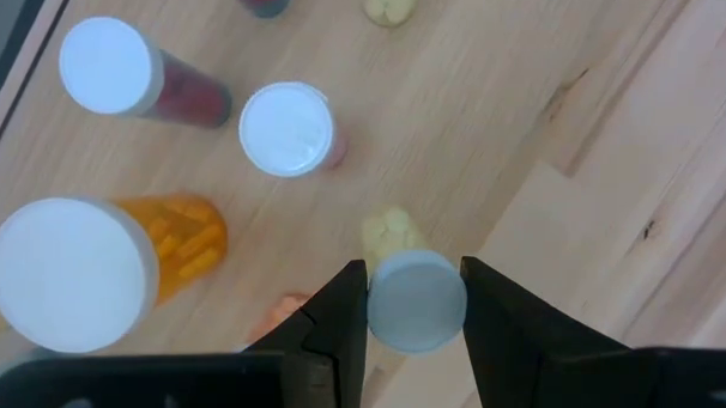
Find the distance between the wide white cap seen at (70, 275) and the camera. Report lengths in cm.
The distance between the lens and the wide white cap seen at (70, 275) is 10.8 cm.

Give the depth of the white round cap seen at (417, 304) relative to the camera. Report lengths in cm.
Judging by eye, the white round cap seen at (417, 304) is 9.4 cm from the camera.

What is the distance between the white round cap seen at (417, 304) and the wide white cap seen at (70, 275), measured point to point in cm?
The white round cap seen at (417, 304) and the wide white cap seen at (70, 275) sit about 9.6 cm from each other.

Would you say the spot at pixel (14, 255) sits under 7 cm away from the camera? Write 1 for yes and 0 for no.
0

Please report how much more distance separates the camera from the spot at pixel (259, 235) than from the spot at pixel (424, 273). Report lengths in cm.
The spot at pixel (259, 235) is more remote from the camera than the spot at pixel (424, 273) by 8.1 cm.

